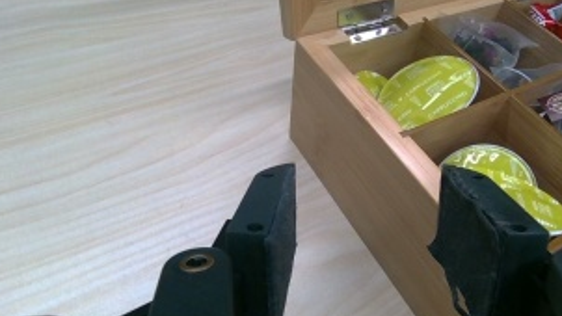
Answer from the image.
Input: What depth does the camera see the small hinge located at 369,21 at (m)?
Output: 0.226 meters.
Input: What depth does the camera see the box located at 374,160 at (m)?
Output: 0.182 meters.
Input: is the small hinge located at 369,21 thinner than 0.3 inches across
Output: No.
